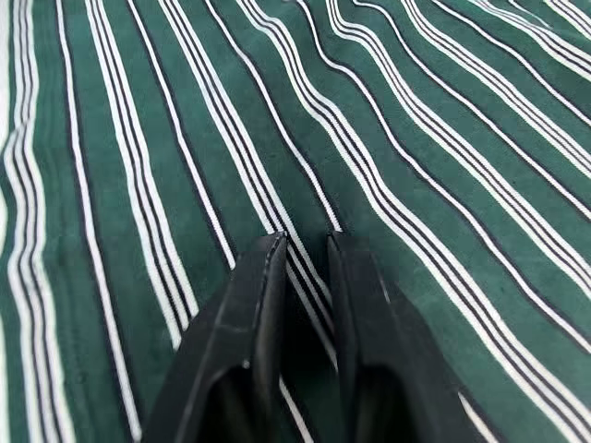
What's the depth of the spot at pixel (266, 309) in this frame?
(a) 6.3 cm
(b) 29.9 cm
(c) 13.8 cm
a

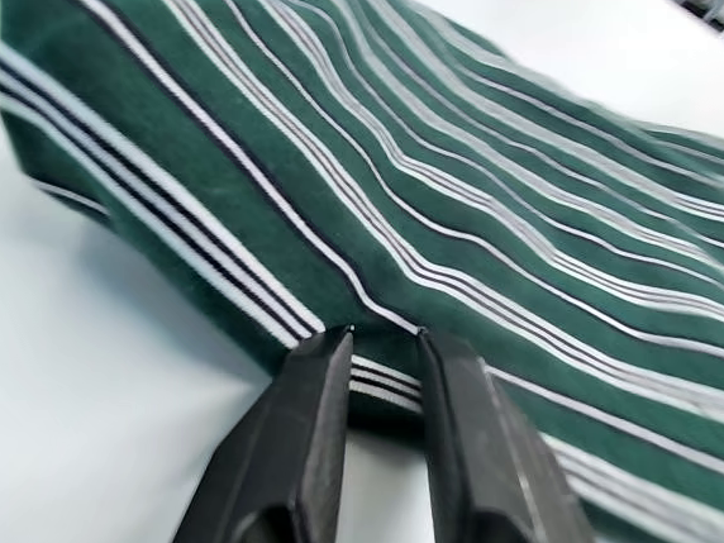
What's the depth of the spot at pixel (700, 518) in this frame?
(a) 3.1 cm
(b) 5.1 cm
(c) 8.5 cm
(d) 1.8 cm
c

